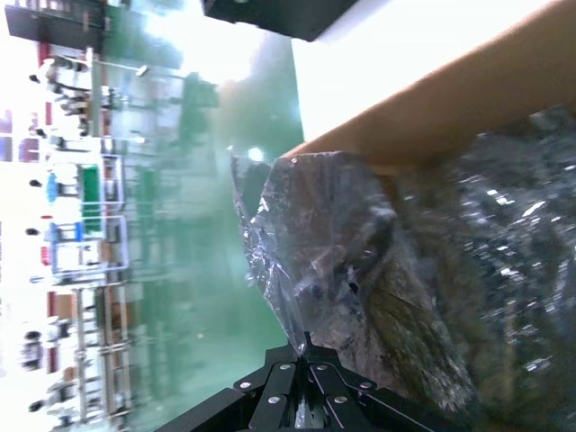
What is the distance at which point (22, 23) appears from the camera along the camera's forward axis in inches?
243.28

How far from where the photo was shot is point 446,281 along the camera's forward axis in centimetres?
31.0

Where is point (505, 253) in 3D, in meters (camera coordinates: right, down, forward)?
(0.170, 0.030, 0.270)

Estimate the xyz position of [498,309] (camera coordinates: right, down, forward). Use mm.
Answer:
(168, 75, 276)

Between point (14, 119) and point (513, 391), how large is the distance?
8016 mm

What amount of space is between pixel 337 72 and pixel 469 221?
27.5 cm

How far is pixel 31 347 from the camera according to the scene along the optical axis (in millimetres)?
5632

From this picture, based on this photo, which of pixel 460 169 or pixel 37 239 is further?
pixel 37 239

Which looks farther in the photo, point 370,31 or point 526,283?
point 370,31

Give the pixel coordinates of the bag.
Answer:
(360,271)

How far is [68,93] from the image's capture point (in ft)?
14.495

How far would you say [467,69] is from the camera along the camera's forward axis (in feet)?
0.567

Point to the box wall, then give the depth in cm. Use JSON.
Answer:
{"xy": [450, 108], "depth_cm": 21.6}

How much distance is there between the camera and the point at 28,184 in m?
6.232

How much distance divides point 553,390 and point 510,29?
248 millimetres

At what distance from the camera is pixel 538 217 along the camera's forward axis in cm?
24.8

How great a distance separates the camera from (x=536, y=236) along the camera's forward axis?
0.823 ft

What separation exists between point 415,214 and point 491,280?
0.296 ft
